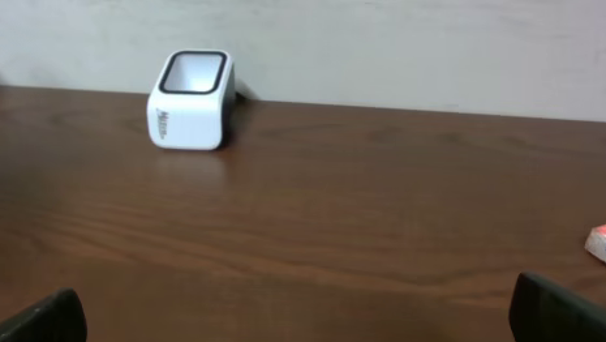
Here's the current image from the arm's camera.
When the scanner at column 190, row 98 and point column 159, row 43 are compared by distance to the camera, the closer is the scanner at column 190, row 98.
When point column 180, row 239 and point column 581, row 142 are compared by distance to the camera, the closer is point column 180, row 239.
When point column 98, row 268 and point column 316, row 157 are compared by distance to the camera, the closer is point column 98, row 268.
